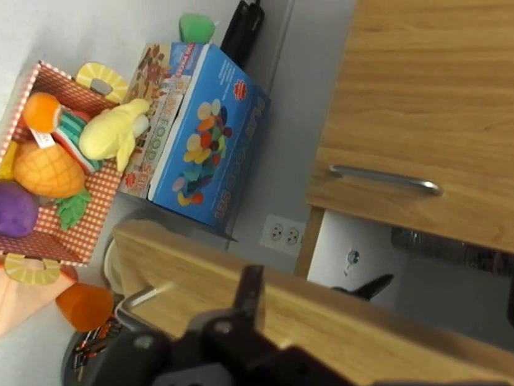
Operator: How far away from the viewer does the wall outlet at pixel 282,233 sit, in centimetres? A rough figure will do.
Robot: 91 centimetres
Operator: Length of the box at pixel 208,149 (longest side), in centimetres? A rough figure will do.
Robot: 28 centimetres
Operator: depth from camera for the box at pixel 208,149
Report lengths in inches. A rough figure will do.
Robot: 31 inches
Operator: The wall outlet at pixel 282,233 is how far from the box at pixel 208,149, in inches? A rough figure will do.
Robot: 9 inches
